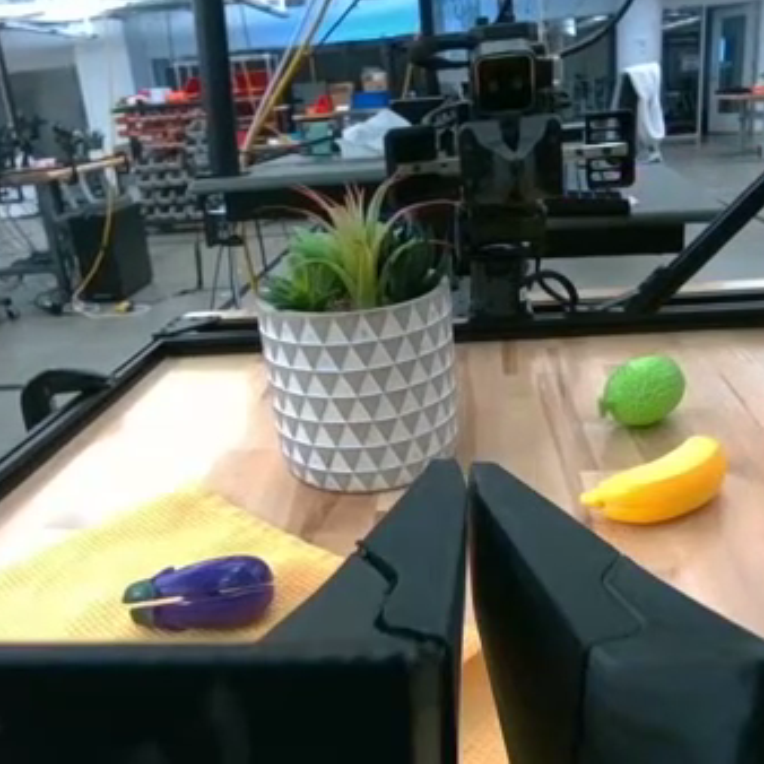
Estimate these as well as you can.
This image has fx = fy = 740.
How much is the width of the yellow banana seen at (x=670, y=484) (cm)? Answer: Best guess: 2.8 cm.
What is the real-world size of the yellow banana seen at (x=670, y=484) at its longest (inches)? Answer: Maybe 2.7 in.
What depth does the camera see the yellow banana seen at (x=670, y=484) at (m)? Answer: Somewhere near 0.360 m.
